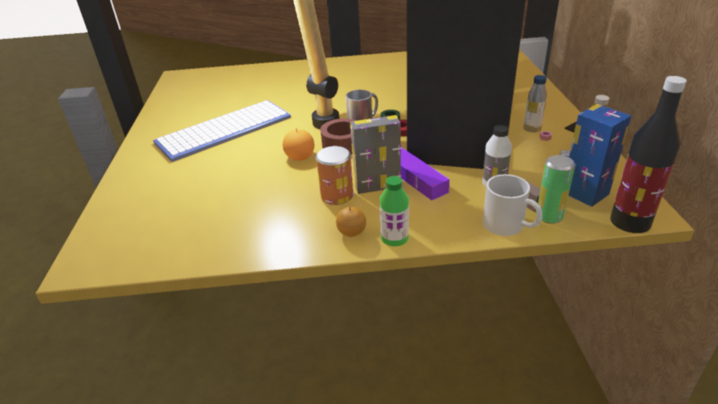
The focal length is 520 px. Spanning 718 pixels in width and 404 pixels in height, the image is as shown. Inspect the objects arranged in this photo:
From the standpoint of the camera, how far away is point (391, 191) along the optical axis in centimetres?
96.5

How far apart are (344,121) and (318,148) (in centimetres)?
9.9

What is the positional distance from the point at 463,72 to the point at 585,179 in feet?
1.10

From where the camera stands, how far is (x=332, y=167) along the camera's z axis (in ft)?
3.56

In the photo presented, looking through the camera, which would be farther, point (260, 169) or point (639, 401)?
point (639, 401)

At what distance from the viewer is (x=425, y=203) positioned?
3.718 feet

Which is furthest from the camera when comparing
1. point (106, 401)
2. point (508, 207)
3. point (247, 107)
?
point (106, 401)

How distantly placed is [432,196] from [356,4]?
1.94 m

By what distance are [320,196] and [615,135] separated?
2.003 ft

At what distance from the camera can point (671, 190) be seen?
1.31 meters

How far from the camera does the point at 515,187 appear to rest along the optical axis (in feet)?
3.43

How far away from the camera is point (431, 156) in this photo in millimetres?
1244

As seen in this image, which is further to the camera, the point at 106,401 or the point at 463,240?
the point at 106,401

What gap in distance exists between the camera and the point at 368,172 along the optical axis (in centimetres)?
114.6

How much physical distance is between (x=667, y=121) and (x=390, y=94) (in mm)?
845

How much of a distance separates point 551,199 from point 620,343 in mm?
876

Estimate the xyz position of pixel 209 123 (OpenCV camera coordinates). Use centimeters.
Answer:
(-41.9, -21.9, 146.2)

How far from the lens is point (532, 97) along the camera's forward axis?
130.9 cm

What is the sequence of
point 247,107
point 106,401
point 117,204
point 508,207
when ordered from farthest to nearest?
point 106,401 > point 247,107 > point 117,204 > point 508,207

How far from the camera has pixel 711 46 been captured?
113.0 centimetres

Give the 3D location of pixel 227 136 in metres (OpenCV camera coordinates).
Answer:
(-0.354, -0.175, 1.399)

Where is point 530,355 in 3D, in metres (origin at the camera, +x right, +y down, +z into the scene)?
(0.629, 0.561, 1.908)
